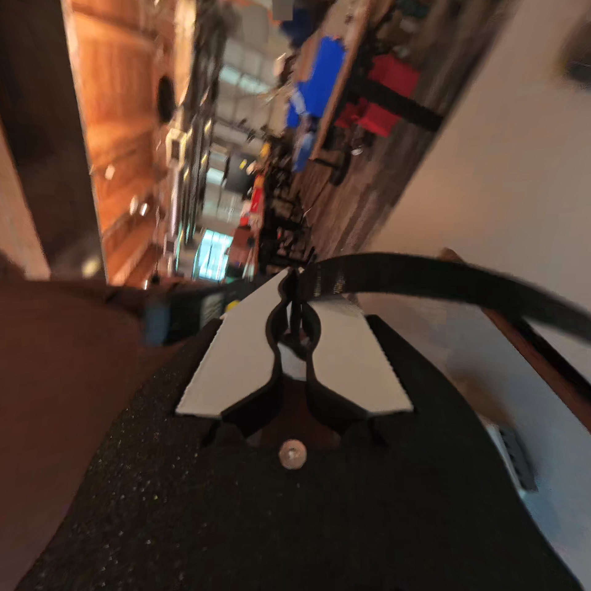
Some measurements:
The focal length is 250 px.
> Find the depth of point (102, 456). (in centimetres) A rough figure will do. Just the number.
6
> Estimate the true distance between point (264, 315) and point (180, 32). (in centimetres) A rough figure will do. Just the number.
703
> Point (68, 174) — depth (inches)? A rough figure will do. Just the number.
89
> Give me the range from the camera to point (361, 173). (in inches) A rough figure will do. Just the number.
94
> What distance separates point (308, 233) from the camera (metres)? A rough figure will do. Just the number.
3.69
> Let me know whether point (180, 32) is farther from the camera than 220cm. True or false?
True
